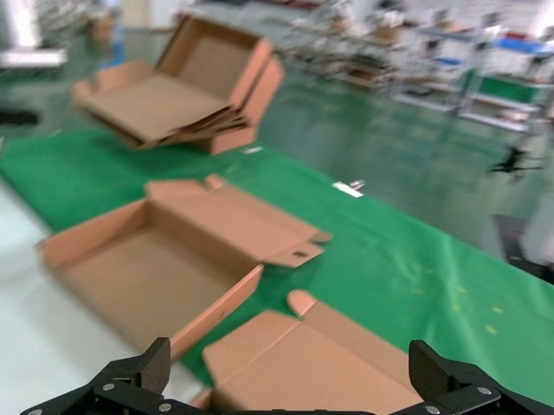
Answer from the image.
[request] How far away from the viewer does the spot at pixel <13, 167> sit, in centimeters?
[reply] 69.8
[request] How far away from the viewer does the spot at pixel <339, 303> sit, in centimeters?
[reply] 53.4
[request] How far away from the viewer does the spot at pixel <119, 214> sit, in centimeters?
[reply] 55.1
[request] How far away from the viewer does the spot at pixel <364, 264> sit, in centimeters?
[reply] 63.2
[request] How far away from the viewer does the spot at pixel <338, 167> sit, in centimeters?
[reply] 270.7
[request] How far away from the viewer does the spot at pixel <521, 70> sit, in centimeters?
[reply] 414.1
